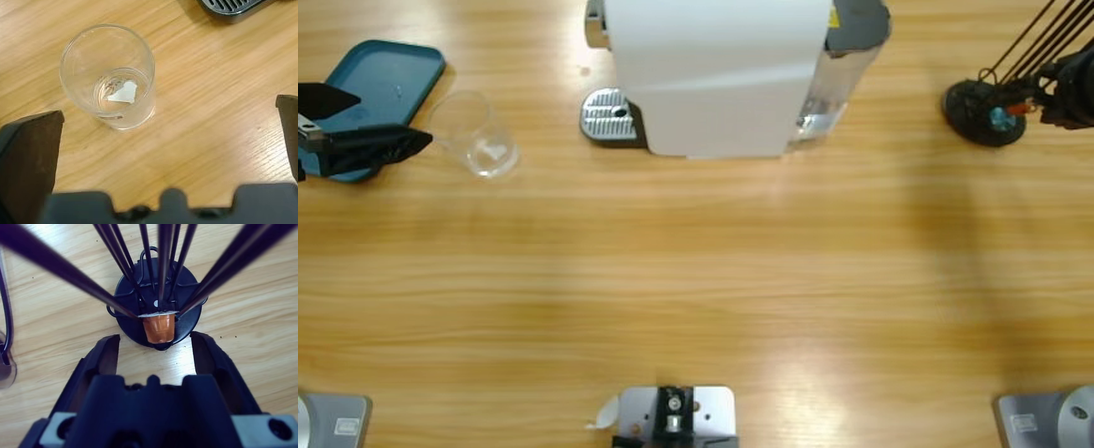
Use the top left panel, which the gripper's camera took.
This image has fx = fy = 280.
Is point (175, 18) nearer to the camera than point (254, 178), or the other way round? Answer: Point (254, 178)
Kindly provide the distance between point (182, 43) and point (280, 62). Answer: Approx. 107 mm
So how far away from us is point (171, 170) in this picture? Answer: Approx. 273 mm
How far off is point (228, 53) from whoever took this picture? Answer: Approx. 297 mm
